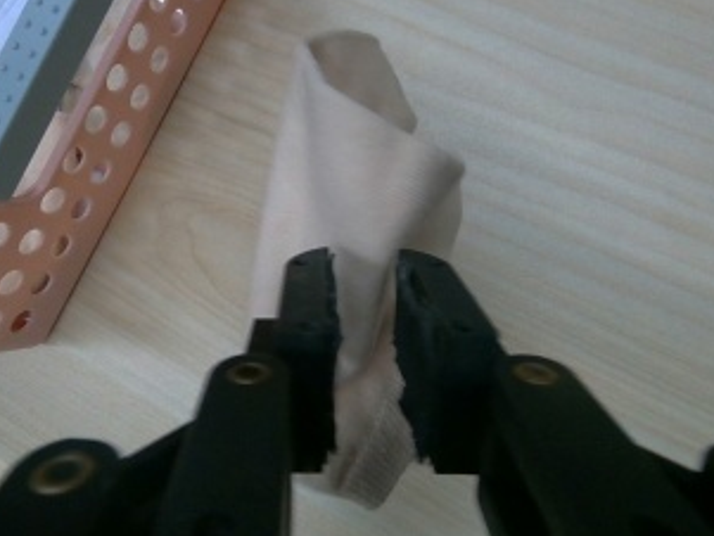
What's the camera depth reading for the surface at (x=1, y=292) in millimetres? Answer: Approximately 156 mm
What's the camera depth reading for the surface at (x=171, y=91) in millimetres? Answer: Approximately 192 mm
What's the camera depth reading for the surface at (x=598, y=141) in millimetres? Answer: Approximately 183 mm
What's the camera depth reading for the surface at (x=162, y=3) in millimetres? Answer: Approximately 162 mm
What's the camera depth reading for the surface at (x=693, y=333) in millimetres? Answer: Approximately 175 mm
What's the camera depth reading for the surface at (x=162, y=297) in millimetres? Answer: Approximately 193 mm
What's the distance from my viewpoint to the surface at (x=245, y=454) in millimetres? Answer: Approximately 56 mm
